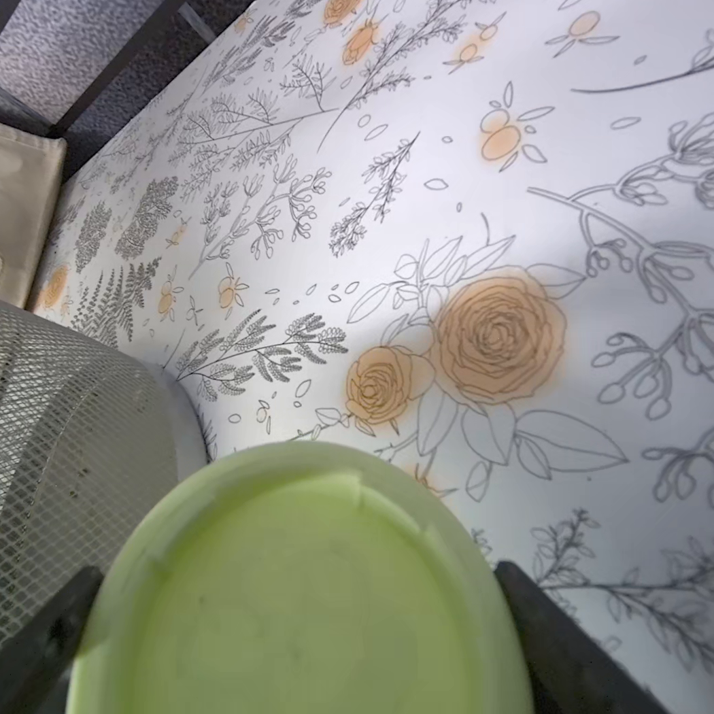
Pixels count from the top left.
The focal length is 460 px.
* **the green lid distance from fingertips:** 14 mm.
